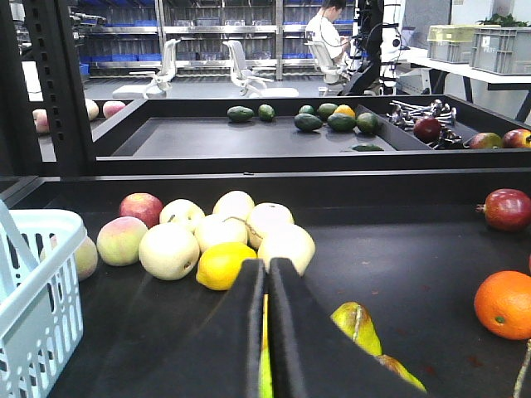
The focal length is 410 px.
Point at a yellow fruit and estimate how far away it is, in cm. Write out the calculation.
Location: (220, 263)
Endpoints: (204, 284), (240, 242)
Apparent size = sqrt((240 - 204)^2 + (284 - 242)^2) = 55 px
Physical size ≈ 7.7 cm
Depth = focal length * physical size / apparent size = 410 * 7.7 / 55 = 57.4 cm
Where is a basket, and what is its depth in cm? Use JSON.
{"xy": [41, 322], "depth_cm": 39.5}
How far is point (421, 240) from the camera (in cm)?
71.3
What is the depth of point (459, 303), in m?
0.559
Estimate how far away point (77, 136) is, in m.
0.830
